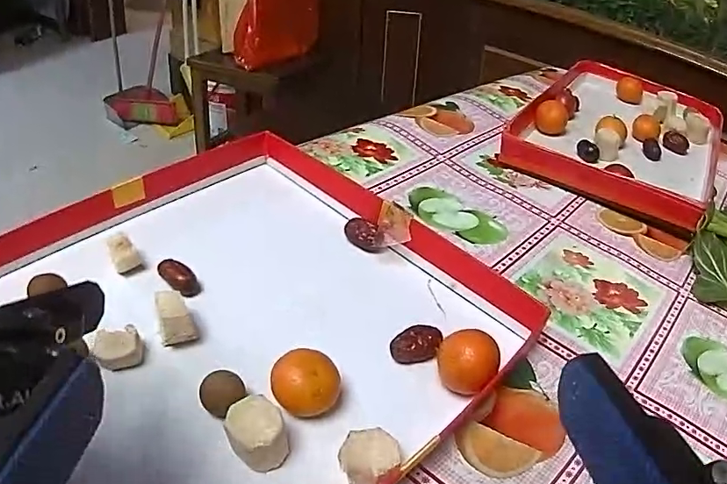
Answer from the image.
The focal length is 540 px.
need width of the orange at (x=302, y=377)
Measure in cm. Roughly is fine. 3 centimeters.
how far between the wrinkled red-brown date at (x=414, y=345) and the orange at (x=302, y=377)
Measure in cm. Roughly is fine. 7 centimeters.
